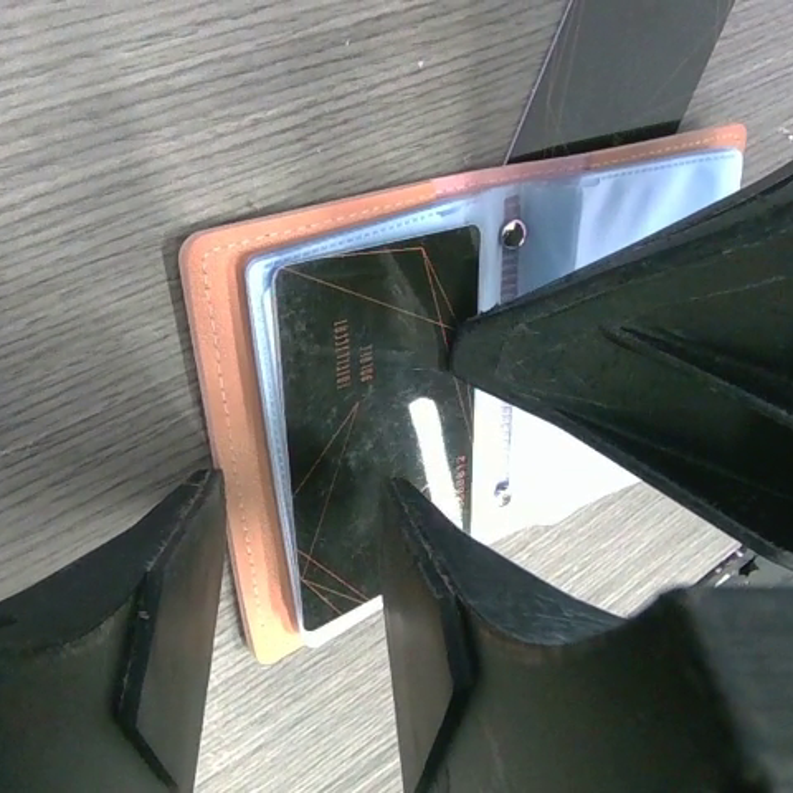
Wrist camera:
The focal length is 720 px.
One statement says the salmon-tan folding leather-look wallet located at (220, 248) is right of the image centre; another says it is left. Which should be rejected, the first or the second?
the first
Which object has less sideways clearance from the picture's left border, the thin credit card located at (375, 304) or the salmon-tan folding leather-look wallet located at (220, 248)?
the salmon-tan folding leather-look wallet
